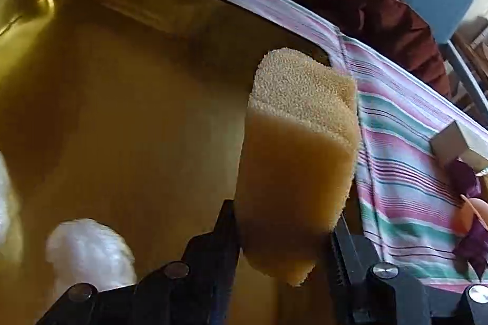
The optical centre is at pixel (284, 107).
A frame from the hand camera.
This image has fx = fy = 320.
[request] Measured from the camera, what are the coordinates of the yellow sponge along x right, y down, z forward? Please use cm.
[reply] (0.5, 0.8, 8.3)
